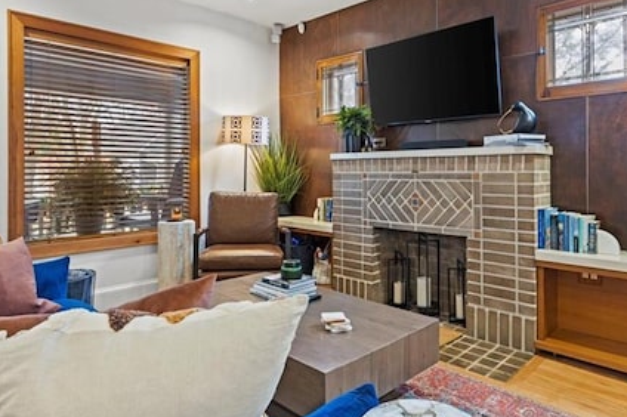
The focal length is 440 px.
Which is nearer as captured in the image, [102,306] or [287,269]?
[287,269]

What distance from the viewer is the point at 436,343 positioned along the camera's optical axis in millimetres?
2085

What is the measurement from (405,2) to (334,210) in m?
1.95

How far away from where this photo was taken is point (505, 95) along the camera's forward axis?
10.1ft

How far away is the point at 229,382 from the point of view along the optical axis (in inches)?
30.1

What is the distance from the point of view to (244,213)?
4.11 metres

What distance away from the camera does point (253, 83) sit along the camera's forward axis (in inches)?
186

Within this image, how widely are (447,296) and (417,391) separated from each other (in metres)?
1.33

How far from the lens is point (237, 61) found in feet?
15.0

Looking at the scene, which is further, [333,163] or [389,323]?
[333,163]

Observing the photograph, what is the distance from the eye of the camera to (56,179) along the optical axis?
358 cm

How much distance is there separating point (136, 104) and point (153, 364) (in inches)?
144

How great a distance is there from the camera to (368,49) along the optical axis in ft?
12.3

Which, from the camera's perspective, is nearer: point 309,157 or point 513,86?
point 513,86

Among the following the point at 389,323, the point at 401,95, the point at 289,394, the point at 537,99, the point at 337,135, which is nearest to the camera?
the point at 289,394

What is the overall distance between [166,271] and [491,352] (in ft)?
8.83

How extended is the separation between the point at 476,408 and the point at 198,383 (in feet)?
5.95

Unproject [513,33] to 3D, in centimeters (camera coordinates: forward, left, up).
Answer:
(299, -146, 128)

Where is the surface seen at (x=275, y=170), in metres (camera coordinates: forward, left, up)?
(4.66, 0.39, 0.41)

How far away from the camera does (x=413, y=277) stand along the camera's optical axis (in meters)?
3.72

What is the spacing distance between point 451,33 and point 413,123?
0.79 meters

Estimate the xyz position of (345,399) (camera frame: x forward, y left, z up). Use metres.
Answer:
(1.00, -0.07, -0.42)

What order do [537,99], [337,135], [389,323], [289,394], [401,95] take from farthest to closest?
[337,135] → [401,95] → [537,99] → [389,323] → [289,394]
